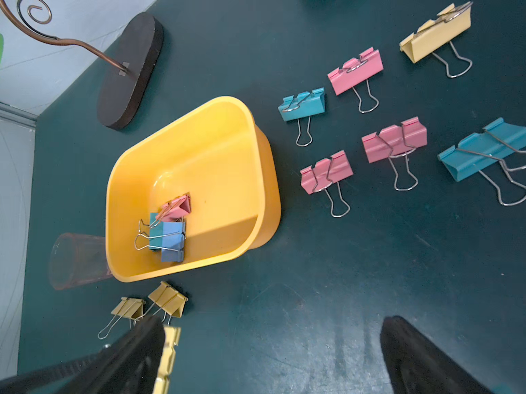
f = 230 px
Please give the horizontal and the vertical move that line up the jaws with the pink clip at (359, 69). 9.6 cm right, 9.5 cm up
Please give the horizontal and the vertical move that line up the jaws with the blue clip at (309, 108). 4.7 cm right, 5.8 cm up
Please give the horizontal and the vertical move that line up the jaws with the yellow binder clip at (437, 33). 15.9 cm right, 12.3 cm up
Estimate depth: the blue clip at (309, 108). roughly 26.4 cm
